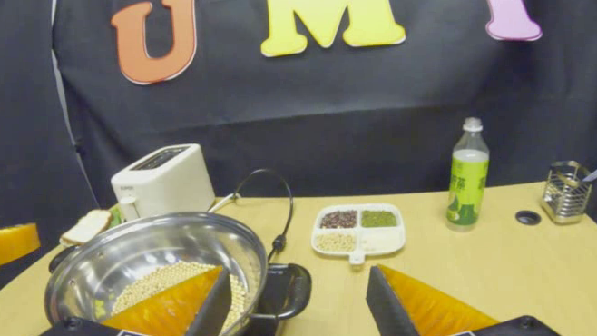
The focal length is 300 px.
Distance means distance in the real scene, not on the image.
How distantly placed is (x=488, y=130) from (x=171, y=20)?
0.918m

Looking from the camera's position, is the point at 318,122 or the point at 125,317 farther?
the point at 318,122

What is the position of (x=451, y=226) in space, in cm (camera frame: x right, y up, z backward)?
(27.3, -12.0, -46.1)

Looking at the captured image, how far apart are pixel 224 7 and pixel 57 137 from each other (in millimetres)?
686

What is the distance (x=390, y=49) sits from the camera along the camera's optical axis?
628 mm

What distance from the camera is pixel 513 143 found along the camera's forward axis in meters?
0.632

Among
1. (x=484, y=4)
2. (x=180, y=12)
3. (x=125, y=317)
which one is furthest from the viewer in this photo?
(x=180, y=12)

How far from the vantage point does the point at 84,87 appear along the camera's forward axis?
0.707m

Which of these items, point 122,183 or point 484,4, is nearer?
point 122,183

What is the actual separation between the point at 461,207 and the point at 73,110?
1083mm

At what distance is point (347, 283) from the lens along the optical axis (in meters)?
0.385

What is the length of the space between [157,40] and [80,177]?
22.23 inches

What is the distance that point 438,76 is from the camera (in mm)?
623

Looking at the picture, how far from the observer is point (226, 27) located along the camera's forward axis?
666mm

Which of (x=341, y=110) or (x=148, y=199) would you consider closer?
(x=148, y=199)

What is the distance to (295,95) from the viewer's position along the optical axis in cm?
70.7

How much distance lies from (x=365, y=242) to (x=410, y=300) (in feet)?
1.169

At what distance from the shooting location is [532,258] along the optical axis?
0.331m

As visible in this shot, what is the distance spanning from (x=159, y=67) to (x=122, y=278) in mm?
641

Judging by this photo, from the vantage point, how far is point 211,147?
78.3 cm

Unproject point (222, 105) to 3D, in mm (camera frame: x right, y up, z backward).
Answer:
(-201, 187, -739)

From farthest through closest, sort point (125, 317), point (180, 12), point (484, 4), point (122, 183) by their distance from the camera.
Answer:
1. point (180, 12)
2. point (484, 4)
3. point (122, 183)
4. point (125, 317)

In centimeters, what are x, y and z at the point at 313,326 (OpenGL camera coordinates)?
(1.9, -22.5, -31.5)
